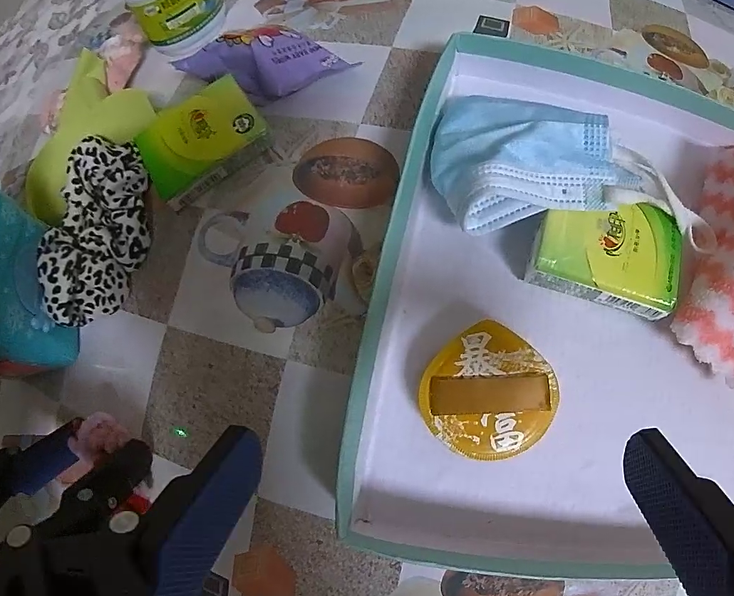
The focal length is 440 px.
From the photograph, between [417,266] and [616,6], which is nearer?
[417,266]

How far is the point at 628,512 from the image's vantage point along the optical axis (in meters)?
0.145

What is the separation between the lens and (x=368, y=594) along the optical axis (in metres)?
0.154

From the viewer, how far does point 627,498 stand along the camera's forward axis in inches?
5.77

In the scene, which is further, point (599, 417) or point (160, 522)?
point (599, 417)

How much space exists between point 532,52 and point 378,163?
0.097m

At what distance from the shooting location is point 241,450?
0.101 metres

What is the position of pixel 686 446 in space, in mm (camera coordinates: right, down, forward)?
(138, 67, 147)

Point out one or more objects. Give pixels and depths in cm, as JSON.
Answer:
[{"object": "yellow pouch", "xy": [489, 398], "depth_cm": 15.0}, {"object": "green tissue pack", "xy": [610, 255], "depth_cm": 15.0}, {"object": "teal tray", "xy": [375, 341], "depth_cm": 16.2}, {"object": "purple snack bag", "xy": [268, 60], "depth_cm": 18.7}, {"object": "blue face mask", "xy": [517, 163], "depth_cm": 15.4}, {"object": "lime sheet", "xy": [90, 113], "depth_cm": 19.0}]

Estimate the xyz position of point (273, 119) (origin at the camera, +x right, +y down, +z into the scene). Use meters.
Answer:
(-0.054, -0.096, 0.221)

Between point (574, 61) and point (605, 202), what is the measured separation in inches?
3.40

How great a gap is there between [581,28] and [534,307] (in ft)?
0.635

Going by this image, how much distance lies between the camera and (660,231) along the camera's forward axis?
0.148 meters

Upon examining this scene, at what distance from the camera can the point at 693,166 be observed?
18.0 centimetres

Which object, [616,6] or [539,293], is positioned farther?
[616,6]

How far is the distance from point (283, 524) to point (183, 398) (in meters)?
0.072

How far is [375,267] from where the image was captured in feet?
0.626

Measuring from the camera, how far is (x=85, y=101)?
0.204 m
